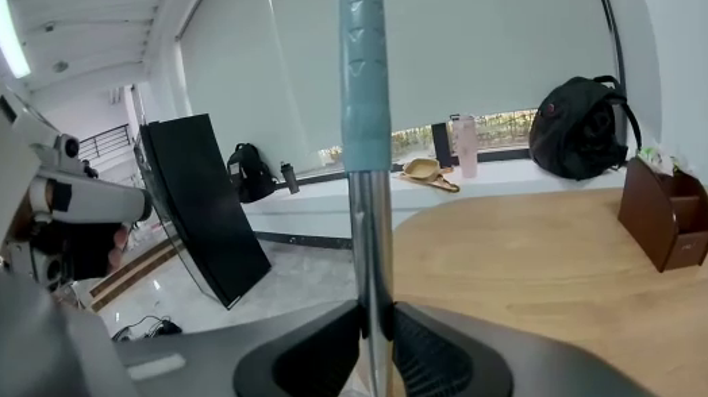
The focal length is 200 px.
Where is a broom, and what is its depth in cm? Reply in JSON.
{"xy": [362, 66], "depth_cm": 8.3}
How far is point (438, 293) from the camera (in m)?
0.263
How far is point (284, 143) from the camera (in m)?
1.369
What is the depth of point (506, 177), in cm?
72.2
